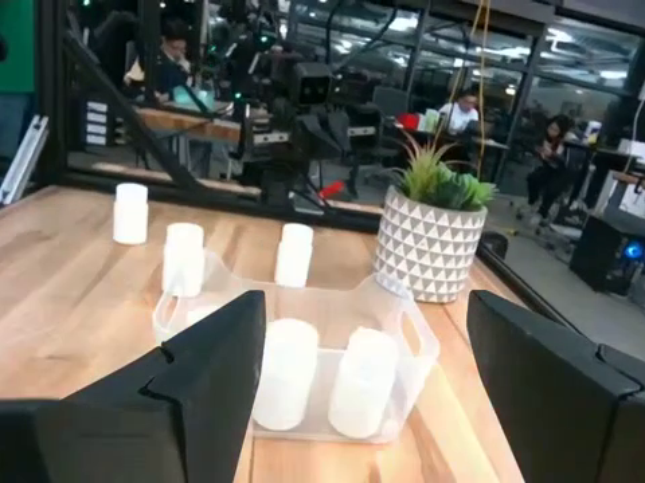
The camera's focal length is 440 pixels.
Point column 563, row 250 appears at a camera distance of 353 centimetres.
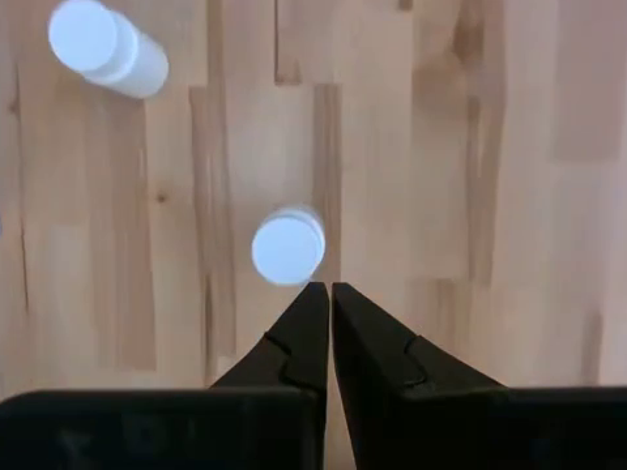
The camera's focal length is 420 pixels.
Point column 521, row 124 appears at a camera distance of 28 centimetres.
